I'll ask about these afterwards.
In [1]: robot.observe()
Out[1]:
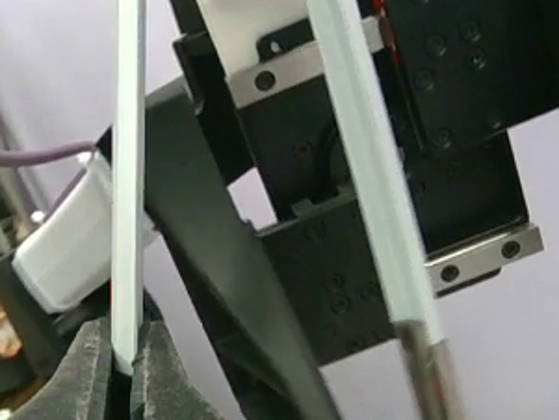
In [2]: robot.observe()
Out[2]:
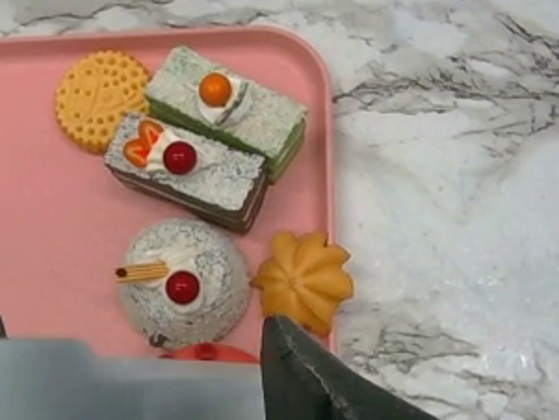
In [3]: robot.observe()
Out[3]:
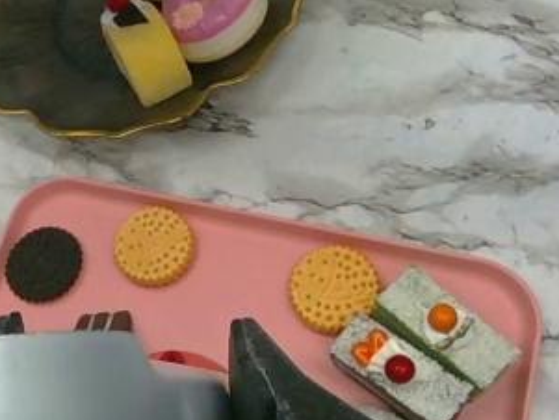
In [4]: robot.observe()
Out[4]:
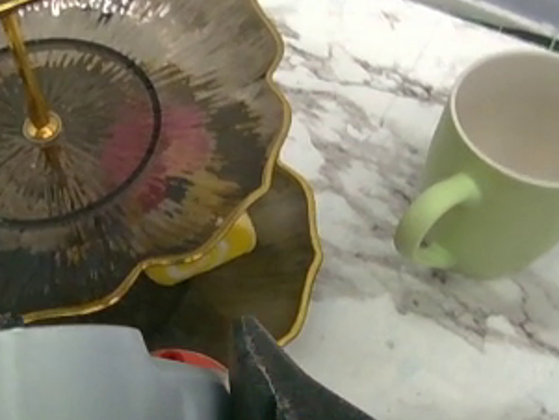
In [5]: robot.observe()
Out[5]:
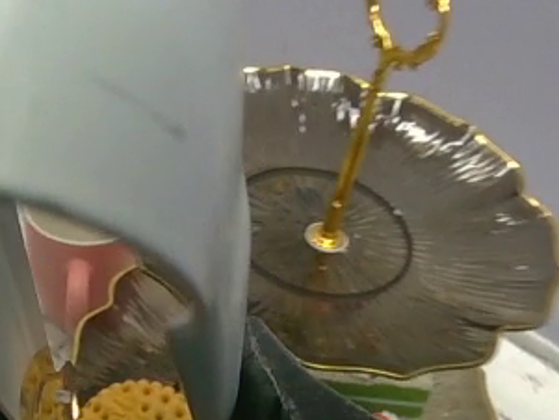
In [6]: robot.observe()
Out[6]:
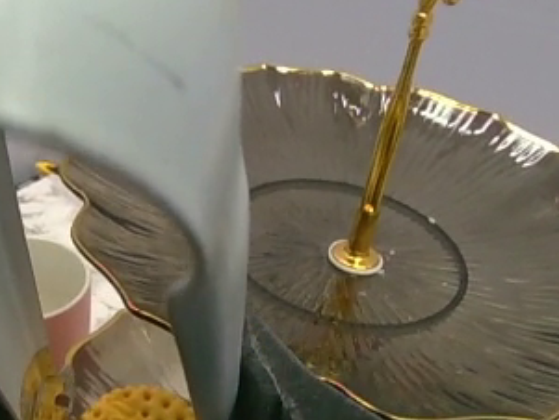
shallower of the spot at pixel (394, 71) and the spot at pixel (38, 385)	spot at pixel (38, 385)
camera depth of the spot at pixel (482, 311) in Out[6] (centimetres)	20.7
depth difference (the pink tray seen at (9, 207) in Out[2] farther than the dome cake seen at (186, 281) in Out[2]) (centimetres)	4.8
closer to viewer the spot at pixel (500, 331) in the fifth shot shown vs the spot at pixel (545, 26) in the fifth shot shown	spot at pixel (500, 331) in the fifth shot shown
